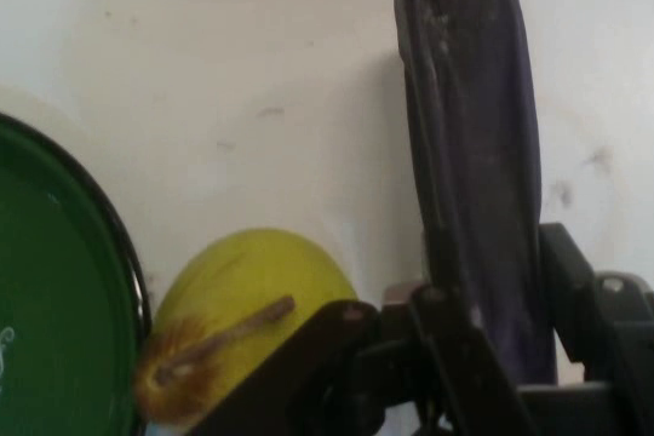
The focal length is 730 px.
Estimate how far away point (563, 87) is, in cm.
30.7
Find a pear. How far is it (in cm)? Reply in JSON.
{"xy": [258, 284], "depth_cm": 24.0}
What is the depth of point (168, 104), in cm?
33.1
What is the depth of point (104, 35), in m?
0.34
